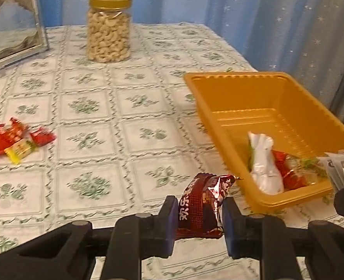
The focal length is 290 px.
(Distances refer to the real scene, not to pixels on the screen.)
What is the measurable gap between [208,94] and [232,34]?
2.247 ft

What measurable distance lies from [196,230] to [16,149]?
0.317 meters

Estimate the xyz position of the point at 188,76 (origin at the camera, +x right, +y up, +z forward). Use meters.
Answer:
(0.025, 0.100, 0.456)

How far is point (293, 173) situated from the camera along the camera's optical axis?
35.4cm

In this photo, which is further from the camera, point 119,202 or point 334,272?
point 119,202

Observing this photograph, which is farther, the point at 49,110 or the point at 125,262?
the point at 49,110

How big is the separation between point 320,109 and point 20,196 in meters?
0.456

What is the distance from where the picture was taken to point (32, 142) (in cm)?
37.9

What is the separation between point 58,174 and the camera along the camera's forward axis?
0.354 meters

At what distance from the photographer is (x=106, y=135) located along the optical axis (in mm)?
423

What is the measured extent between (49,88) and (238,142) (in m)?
0.349

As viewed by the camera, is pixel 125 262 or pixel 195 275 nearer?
pixel 125 262

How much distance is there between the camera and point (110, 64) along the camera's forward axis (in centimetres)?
59.4

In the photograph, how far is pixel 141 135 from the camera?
0.432 m

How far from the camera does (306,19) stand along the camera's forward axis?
107.6 centimetres

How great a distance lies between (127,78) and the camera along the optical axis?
55.3 centimetres

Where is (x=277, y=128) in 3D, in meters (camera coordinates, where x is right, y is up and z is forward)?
(0.184, 0.019, 0.483)
